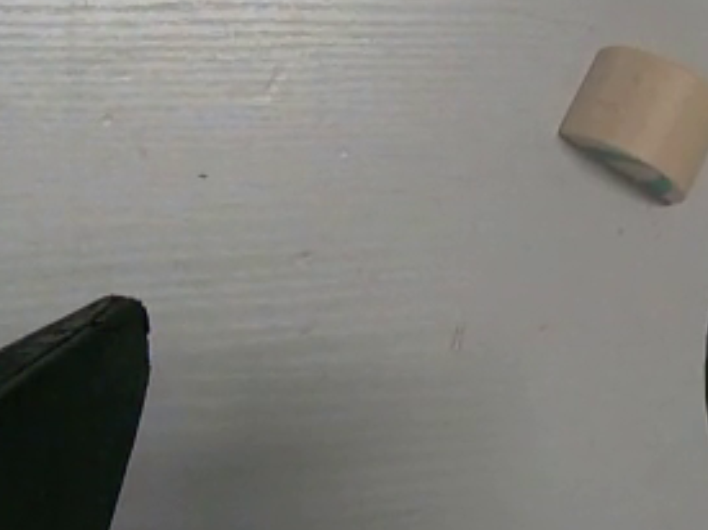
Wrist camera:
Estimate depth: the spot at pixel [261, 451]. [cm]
Close to 26.9 cm.
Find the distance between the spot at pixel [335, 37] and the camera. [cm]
The spot at pixel [335, 37] sits about 26.3 cm away.
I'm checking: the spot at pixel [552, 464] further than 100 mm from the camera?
Yes.
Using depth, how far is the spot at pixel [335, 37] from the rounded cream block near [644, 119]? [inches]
The distance is about 3.4 in.
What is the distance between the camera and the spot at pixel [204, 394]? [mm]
Somewhere near 263 mm.
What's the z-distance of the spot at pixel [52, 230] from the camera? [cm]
Its depth is about 25.0 cm.
